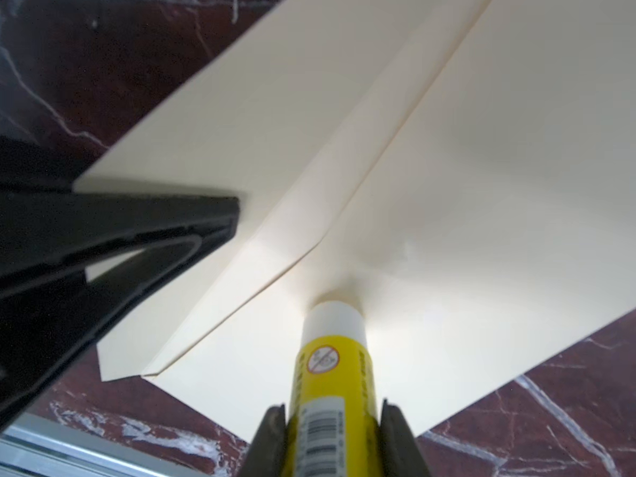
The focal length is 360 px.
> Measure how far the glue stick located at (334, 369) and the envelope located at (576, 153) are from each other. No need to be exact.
about 9 cm
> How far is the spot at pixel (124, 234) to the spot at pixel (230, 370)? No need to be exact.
about 10 cm
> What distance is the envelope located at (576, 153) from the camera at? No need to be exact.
about 10 cm
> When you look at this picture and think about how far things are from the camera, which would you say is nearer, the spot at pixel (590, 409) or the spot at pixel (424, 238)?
the spot at pixel (424, 238)
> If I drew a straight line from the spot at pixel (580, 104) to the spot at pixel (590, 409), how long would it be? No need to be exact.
about 12 cm
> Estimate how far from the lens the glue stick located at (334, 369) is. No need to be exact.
about 10 cm
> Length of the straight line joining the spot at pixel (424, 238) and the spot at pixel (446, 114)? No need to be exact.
about 4 cm
